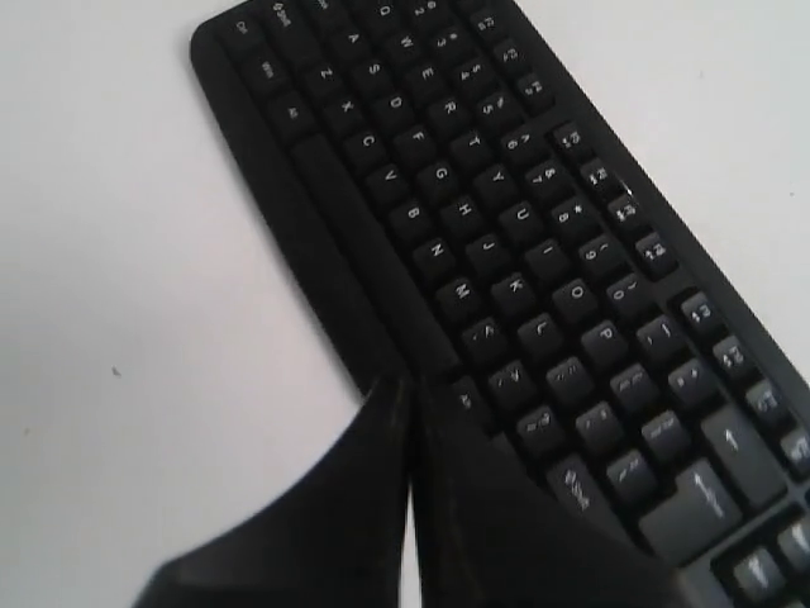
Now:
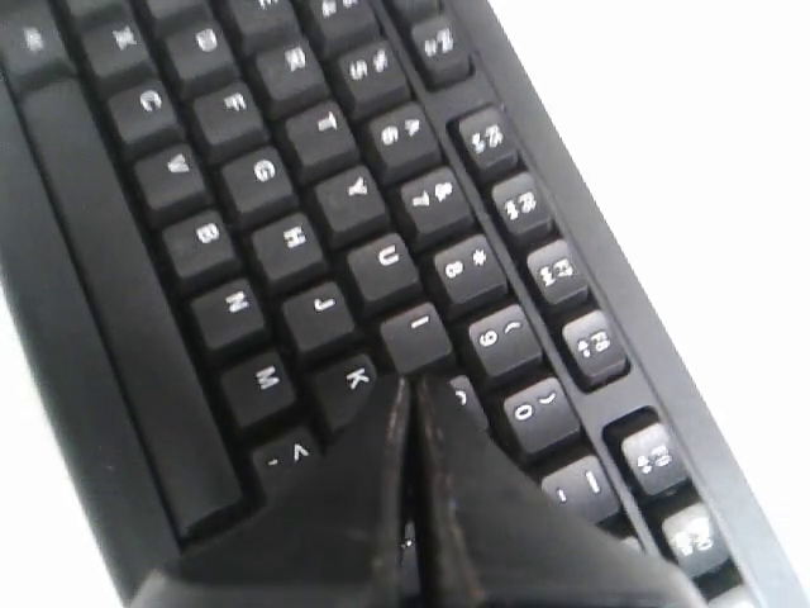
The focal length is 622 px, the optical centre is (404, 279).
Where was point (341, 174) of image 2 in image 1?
[486, 169]
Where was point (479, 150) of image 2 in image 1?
[567, 146]
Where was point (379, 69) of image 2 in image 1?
[500, 107]
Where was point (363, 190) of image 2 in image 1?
[502, 177]
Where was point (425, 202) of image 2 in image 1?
[540, 180]
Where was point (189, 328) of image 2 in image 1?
[411, 269]
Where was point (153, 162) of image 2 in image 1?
[376, 176]
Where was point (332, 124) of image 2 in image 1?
[477, 141]
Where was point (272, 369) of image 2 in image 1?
[464, 285]
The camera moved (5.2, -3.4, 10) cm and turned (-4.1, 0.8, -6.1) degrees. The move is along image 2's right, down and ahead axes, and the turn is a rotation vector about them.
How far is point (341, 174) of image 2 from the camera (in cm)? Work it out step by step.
Same point in image 1: (486, 169)
Lens distortion: small
Corrected for the turn = (486, 169) rotated by (4.1, -0.8, 6.1) degrees = (492, 132)
Parallax in x = 492 − 341 = 151 px
Pixels from centre = 492 − 404 = 88 px
Depth = (focal length × move right − pixels from centre × move ahead) ÷ parallax = (622 × 5.2 − 88 × 10) ÷ 151 = (3234.4 − 880) ÷ 151 = 2354.4 ÷ 151 = 15.6 cm
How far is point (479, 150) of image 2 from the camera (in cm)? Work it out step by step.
Same point in image 1: (567, 146)
Lens distortion: small
Corrected for the turn = (567, 146) rotated by (4.1, -0.8, 6.1) degrees = (576, 117)
Parallax in x = 576 − 479 = 97 px
Pixels from centre = 576 − 404 = 172 px
Depth = (focal length × move right − pixels from centre × move ahead) ÷ parallax = (622 × 5.2 − 172 × 10) ÷ 97 = (3234.4 − 1720) ÷ 97 = 1514.4 ÷ 97 = 15.6 cm
